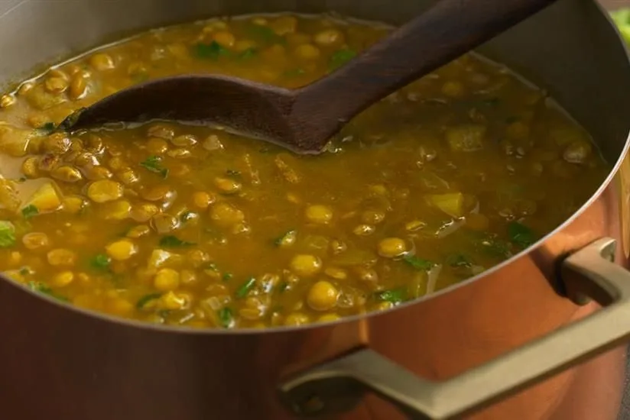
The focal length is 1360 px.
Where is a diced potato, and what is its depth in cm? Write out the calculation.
Location: (466, 137)
Edges: (446, 140), (485, 135)
Span in the image = √((485 - 446)² + (140 - 135)²) = 39 px
Real span ≈ 1.3 cm
Distance = focal length · real span / span in the image = 1360 · 1.3 / 39 = 45.3 cm
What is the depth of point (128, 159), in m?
0.455
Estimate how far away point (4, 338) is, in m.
0.359
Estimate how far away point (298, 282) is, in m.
0.407
